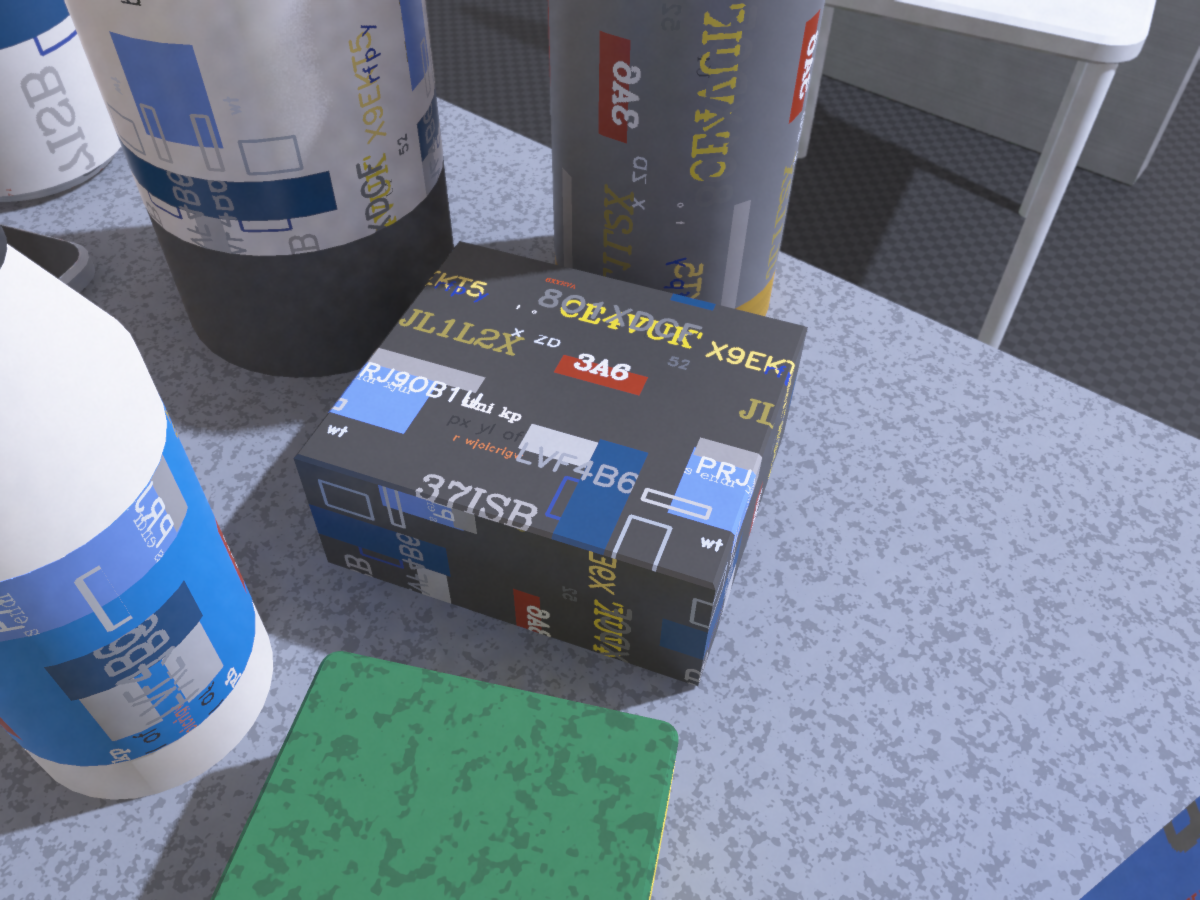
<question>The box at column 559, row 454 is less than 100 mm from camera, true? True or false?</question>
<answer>False.</answer>
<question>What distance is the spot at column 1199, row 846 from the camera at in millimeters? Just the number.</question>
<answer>93</answer>
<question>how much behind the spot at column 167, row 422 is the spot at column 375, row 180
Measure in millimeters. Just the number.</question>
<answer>75</answer>
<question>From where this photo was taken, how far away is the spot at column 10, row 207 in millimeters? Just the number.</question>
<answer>311</answer>
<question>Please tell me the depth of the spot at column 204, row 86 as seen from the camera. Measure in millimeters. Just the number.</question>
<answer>202</answer>
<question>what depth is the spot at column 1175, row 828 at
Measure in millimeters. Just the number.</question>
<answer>97</answer>
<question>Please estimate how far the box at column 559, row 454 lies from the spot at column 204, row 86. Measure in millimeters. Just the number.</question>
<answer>103</answer>
